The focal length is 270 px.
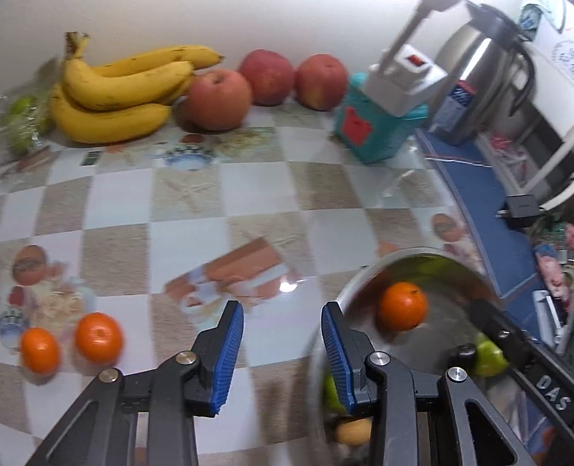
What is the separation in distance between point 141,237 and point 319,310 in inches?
6.14

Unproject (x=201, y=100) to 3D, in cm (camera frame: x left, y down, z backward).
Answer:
(8.5, -13.4, -23.3)

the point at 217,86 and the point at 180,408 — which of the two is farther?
the point at 217,86

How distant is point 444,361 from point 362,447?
11.1 cm

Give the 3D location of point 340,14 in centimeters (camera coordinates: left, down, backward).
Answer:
(-8.3, -32.8, -29.1)

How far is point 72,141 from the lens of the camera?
0.230 metres

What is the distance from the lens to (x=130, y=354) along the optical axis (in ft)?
0.497

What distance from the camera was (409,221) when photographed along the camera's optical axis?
10.47 inches

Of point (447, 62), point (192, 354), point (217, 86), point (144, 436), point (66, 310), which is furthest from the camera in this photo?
point (447, 62)

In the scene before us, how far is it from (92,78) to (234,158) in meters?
0.192

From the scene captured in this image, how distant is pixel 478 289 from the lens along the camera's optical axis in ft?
0.696

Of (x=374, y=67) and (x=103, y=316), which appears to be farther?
(x=374, y=67)

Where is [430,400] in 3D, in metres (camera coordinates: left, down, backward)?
(-0.046, 0.052, -0.062)

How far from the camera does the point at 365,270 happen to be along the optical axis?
18.8 centimetres

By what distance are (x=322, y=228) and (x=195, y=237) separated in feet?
0.360

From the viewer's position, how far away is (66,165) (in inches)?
8.24

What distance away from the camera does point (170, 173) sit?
0.756 feet

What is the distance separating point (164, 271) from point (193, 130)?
0.548 ft

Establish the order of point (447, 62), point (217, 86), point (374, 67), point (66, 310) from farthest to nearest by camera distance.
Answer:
1. point (447, 62)
2. point (217, 86)
3. point (374, 67)
4. point (66, 310)

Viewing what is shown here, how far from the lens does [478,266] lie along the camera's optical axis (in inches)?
10.23

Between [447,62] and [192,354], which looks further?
[447,62]

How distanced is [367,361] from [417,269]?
0.164 m

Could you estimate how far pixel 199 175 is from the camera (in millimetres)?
236
